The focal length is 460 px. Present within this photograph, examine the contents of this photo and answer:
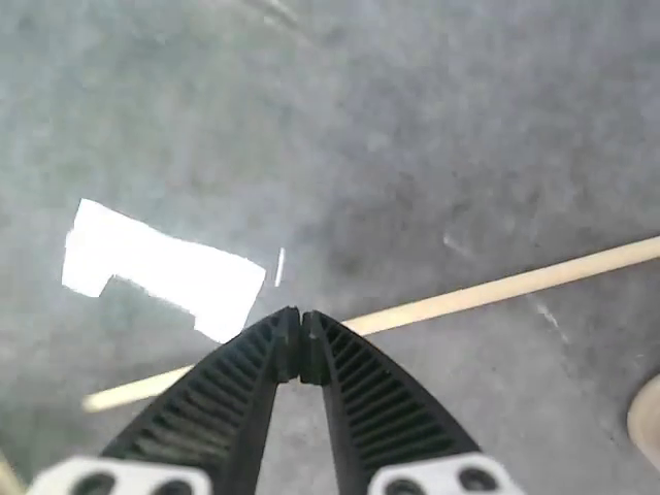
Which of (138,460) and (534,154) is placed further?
(534,154)

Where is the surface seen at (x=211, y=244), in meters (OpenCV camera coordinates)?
(-0.036, -0.001, 0.132)

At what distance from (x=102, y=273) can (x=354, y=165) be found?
0.079m

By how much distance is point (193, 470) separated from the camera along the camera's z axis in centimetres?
7.4

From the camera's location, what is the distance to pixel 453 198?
128mm

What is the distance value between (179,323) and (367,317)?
2.22 inches

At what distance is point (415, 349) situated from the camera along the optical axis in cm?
14.4

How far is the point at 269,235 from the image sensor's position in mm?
131

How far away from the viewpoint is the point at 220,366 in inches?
4.08

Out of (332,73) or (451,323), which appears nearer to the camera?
(332,73)

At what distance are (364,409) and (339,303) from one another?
0.160ft

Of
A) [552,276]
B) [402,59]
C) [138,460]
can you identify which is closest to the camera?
[138,460]

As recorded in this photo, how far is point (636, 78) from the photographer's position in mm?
118

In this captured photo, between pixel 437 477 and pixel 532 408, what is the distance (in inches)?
3.70

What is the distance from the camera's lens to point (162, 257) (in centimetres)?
13.3

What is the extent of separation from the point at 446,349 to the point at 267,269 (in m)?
0.060

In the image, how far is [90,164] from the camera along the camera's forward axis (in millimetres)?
124

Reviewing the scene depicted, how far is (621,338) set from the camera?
14.3cm

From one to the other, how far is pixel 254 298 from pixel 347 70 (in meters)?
0.069

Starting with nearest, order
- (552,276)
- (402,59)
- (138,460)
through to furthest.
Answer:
1. (138,460)
2. (402,59)
3. (552,276)

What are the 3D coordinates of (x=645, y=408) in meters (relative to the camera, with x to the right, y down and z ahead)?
(0.095, 0.050, 0.146)

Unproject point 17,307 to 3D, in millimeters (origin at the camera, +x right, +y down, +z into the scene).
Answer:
(-96, 18, 138)
